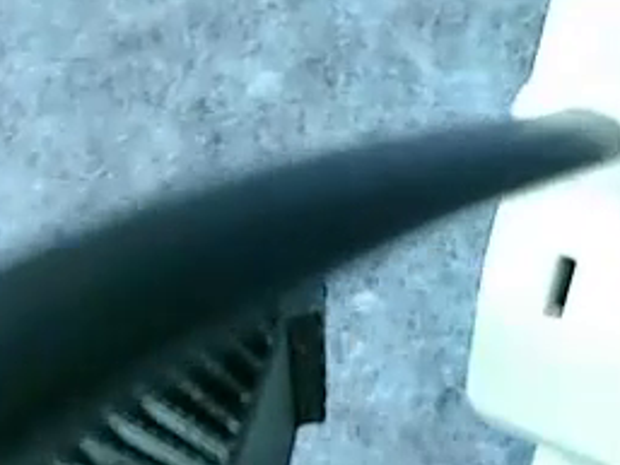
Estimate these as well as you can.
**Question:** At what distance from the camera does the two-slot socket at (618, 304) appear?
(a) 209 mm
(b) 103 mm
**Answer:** (b)

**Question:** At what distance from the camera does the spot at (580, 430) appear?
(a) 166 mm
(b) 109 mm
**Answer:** (b)

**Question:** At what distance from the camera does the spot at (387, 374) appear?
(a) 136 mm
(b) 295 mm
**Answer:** (a)

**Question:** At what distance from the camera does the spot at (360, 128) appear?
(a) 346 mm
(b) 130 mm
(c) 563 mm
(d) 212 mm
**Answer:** (b)

